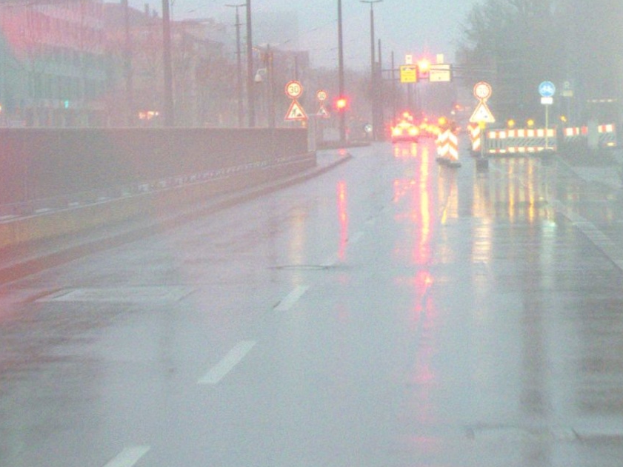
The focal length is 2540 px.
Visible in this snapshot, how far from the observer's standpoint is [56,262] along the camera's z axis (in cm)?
2651

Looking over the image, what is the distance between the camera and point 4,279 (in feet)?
78.5

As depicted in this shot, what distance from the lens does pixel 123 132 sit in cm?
3574

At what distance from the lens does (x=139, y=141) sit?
123 feet

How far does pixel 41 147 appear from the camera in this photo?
29.4m

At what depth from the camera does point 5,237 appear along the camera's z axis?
86.0ft
